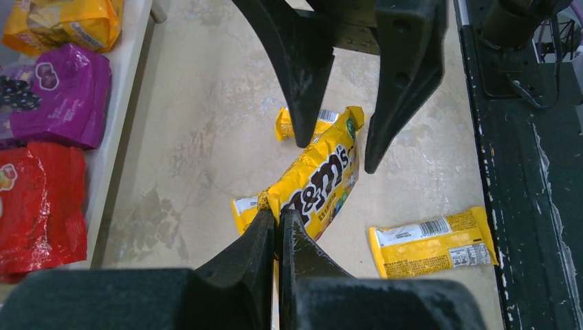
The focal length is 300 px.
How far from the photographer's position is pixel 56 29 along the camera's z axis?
15.19 inches

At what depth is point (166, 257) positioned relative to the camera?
381mm

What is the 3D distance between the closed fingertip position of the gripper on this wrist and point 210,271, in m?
0.076

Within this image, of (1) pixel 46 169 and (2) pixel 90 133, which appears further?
(2) pixel 90 133

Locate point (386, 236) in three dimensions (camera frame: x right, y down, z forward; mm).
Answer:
(103, 78, 336)

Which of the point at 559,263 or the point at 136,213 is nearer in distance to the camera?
the point at 559,263

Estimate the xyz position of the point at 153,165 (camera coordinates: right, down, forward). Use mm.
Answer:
(-209, -4, 433)

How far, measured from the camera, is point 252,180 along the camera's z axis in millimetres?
402

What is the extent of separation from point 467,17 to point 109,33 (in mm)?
516

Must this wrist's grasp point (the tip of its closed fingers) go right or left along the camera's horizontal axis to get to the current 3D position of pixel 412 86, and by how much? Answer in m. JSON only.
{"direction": "right", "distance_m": 0.077}

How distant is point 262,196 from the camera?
0.484 ft

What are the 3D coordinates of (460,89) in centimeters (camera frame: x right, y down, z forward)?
(22.7, -10.8, 40.4)

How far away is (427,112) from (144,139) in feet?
1.367

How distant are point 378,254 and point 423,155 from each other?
14.1cm

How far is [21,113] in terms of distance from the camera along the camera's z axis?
33.1 cm

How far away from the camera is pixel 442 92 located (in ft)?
1.334

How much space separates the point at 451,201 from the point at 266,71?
0.322 meters

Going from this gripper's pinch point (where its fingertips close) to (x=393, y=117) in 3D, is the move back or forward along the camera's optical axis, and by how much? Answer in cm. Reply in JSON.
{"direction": "forward", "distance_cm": 2.1}

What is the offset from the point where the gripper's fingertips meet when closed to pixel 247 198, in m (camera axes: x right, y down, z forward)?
(-0.054, 0.014, 0.235)

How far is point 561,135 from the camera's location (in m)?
0.354

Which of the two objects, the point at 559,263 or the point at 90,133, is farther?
the point at 90,133

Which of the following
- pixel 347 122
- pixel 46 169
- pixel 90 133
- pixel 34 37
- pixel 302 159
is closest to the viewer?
pixel 302 159

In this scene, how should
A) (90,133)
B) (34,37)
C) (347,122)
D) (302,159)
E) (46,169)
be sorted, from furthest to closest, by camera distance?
(34,37)
(90,133)
(46,169)
(347,122)
(302,159)

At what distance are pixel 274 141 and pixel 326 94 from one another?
0.104 meters

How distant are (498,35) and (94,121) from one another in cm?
52.9

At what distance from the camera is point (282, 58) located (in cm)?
17.5

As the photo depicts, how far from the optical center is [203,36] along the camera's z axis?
510 millimetres
